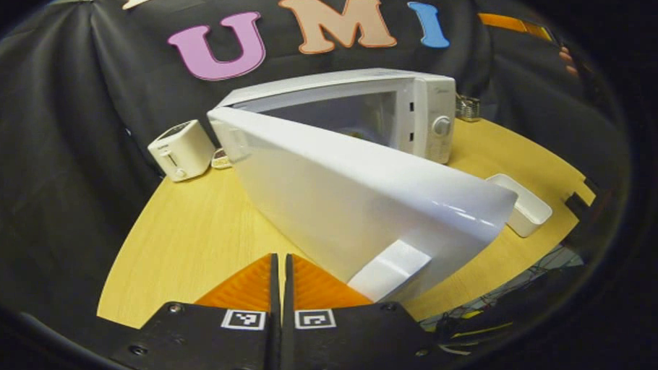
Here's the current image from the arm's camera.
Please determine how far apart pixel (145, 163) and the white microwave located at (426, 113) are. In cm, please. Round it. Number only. 95
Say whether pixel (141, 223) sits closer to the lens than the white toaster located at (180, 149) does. yes
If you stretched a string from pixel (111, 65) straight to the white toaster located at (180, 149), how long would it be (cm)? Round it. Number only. 46
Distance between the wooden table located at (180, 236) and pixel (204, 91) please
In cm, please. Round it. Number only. 52
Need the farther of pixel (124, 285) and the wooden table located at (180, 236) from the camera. wooden table located at (180, 236)
